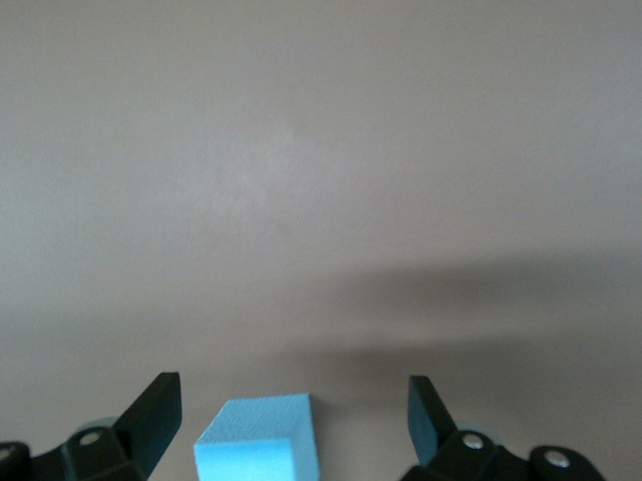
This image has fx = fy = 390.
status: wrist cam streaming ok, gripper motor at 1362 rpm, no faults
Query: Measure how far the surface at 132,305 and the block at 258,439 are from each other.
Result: roughly 14.1 centimetres
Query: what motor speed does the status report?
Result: 1362 rpm
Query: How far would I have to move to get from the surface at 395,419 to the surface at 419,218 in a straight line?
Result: roughly 14.0 centimetres
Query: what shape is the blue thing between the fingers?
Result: It's a box-like block with flat faces and straight edges.
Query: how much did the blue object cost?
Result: Can't tell its price from a photo.
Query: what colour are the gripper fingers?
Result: black
